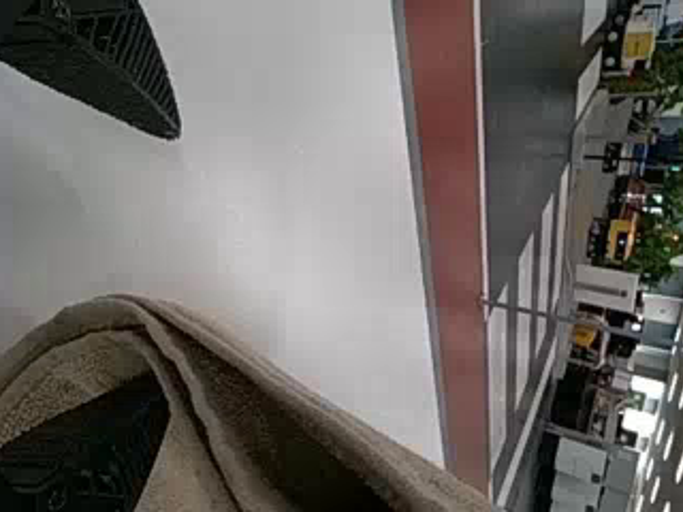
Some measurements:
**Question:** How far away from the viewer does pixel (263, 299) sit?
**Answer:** Roughly 30.4 centimeters.

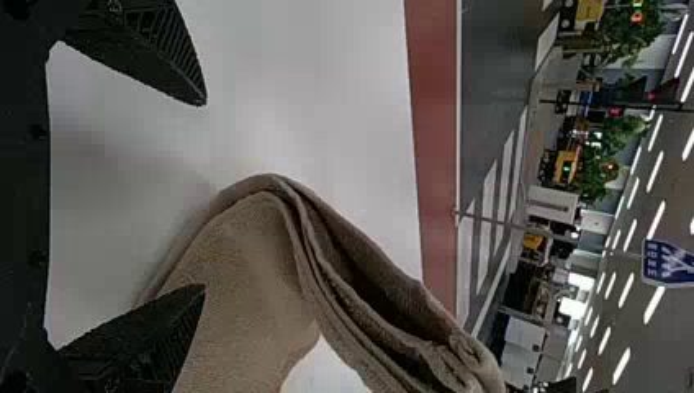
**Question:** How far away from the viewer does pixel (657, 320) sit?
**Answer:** Roughly 576.7 centimeters.

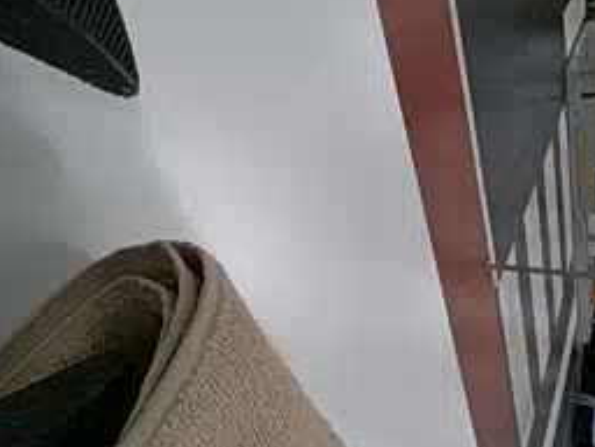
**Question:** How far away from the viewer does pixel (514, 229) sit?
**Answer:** Roughly 407.7 centimeters.

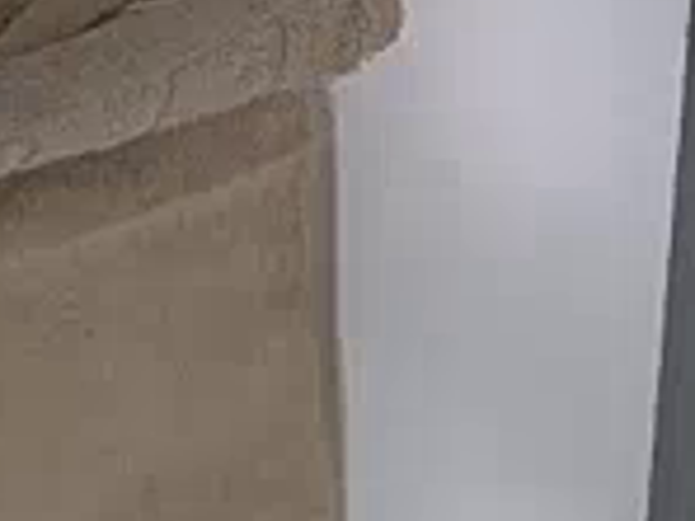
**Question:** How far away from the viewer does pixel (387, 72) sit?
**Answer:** Roughly 38.8 centimeters.

